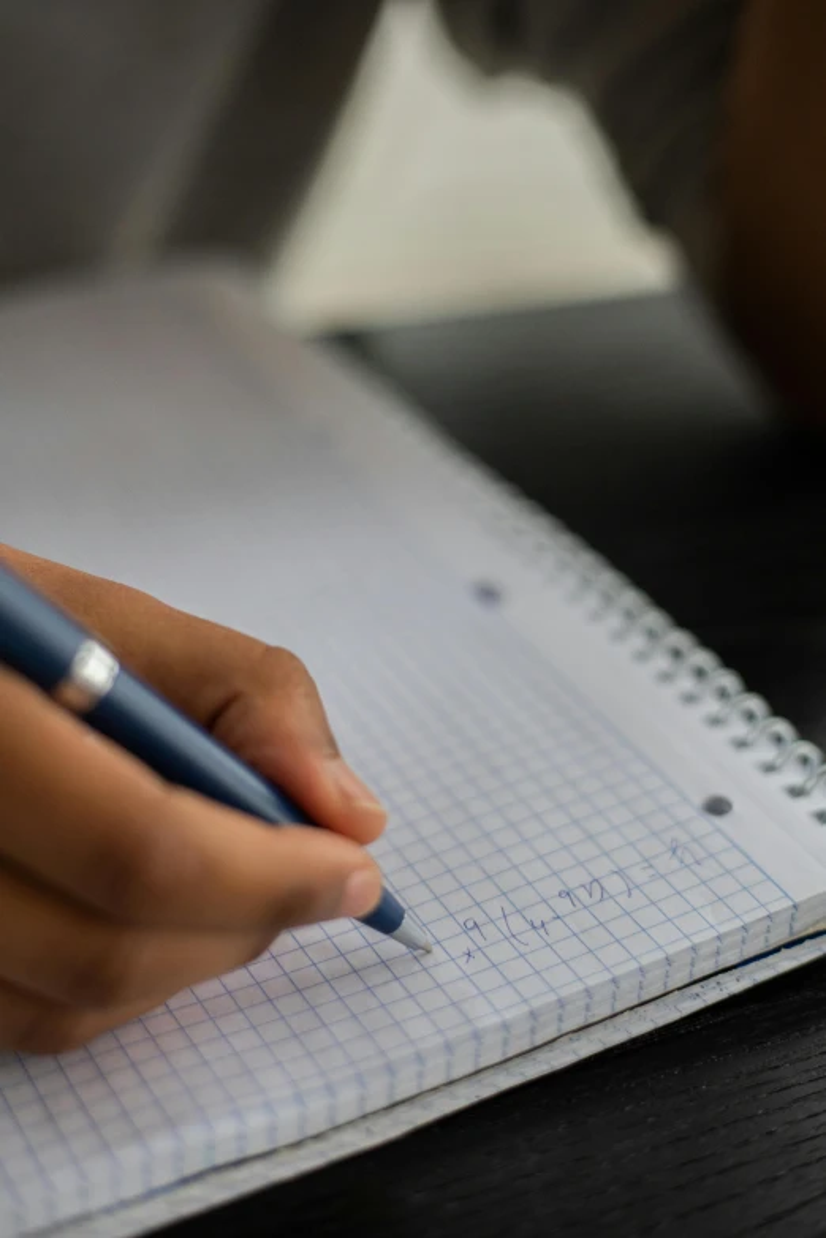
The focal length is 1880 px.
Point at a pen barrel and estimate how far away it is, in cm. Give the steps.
Pixel: (203, 766)
Edge pixels: (108, 693), (402, 917)
Apparent span = √((402 - 108)² + (917 - 693)²) = 370 px
True span ≈ 5.2 cm
Distance from the camera = focal length × true span / apparent span = 1880 × 5.2 / 370 = 26.4 cm
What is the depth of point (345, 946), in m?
0.29
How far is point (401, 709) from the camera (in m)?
0.35
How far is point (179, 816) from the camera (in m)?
0.25
